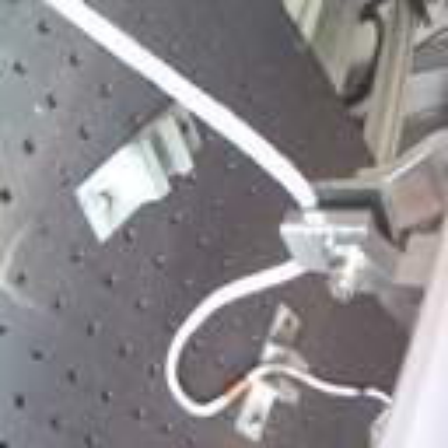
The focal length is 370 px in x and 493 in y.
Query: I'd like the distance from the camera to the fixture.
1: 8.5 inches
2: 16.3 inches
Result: 1
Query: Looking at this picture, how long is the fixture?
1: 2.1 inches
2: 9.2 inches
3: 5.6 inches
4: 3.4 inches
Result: 4
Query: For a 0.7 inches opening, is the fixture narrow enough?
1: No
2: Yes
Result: 1
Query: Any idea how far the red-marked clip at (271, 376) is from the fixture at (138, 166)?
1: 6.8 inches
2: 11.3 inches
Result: 1
